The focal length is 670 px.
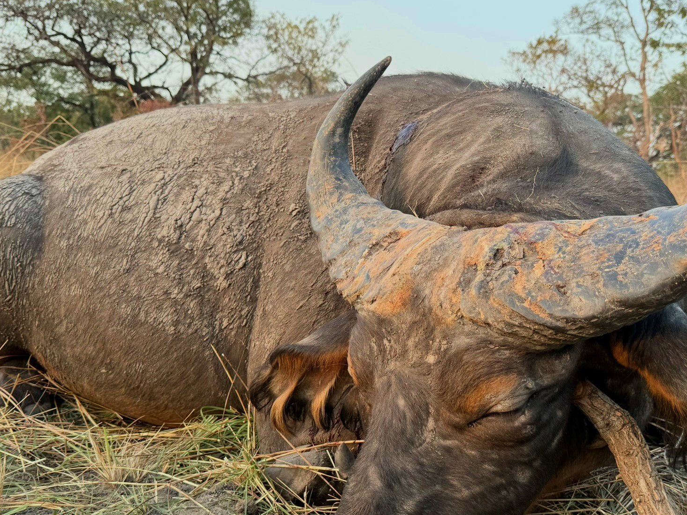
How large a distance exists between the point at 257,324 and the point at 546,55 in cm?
2597

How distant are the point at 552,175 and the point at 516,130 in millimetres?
421

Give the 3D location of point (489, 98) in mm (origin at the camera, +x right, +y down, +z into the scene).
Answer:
(721, -782, 3313)

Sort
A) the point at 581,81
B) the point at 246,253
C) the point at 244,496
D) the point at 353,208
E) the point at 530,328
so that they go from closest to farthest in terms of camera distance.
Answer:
1. the point at 530,328
2. the point at 353,208
3. the point at 244,496
4. the point at 246,253
5. the point at 581,81

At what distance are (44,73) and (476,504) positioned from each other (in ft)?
108

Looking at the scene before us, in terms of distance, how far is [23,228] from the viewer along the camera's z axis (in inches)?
157

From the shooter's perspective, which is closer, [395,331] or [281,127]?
[395,331]

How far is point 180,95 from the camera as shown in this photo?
101 ft

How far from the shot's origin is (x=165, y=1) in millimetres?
30318

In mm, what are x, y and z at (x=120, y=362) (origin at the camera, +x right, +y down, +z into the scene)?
(-1206, 574, 3672)

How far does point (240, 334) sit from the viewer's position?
3490 mm

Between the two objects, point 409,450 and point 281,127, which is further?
point 281,127

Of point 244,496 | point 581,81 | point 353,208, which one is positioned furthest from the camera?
point 581,81

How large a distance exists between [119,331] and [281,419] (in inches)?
53.4

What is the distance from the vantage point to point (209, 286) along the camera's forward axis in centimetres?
355

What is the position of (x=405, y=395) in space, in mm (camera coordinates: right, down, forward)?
(180, 402, 1929)

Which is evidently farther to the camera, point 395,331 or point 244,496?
point 244,496

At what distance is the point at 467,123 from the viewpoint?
10.3 feet

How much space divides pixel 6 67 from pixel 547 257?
3224cm

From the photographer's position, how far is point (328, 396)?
8.58 feet

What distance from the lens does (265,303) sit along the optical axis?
342 cm

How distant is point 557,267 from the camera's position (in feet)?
5.77

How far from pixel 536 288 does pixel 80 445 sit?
2.62 metres
